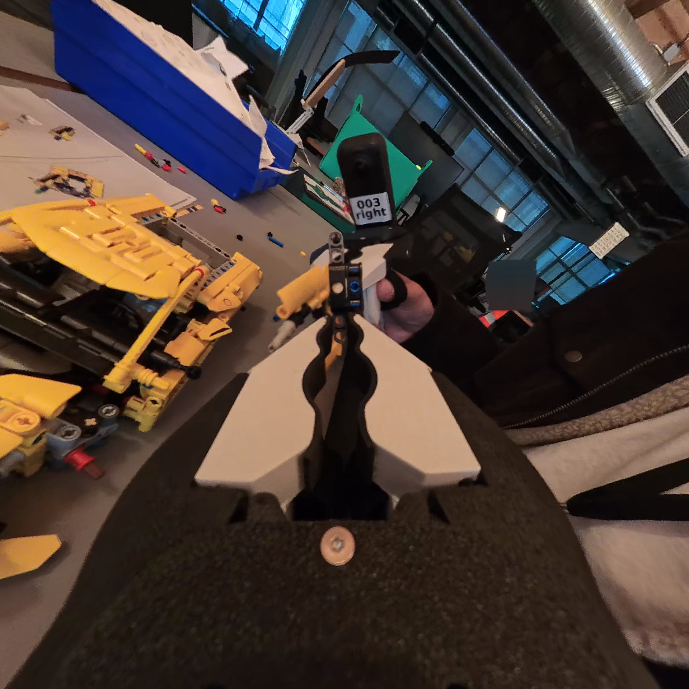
The segment joining the large yellow lego car model seen at (112, 261) and the blue bin seen at (168, 104) has a length of 39.9 cm.
The camera depth at the blue bin seen at (168, 104) is 39.2 cm.
The large yellow lego car model seen at (112, 261) has a depth from the camera of 14.2 cm.
The grey table seen at (261, 223) is at a depth of 46.6 cm.
The distance separating the grey table seen at (261, 223) and the surface at (249, 37) is roughly 675.4 cm.
A string stretched from the surface at (518, 378) to the surface at (472, 300) would measure 310.7 cm.
